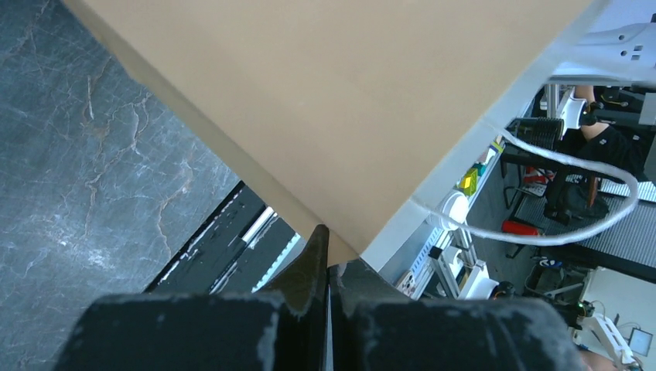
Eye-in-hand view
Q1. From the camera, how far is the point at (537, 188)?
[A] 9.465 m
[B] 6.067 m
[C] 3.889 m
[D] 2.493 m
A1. [C]

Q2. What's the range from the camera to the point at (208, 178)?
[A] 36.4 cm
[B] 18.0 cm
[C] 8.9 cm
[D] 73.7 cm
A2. [A]

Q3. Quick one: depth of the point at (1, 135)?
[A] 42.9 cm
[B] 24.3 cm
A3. [B]

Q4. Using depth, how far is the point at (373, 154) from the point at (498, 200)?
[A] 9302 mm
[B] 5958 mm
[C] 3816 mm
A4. [C]

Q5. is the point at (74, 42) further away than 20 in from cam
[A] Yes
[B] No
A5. [B]

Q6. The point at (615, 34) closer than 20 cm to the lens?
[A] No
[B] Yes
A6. [A]

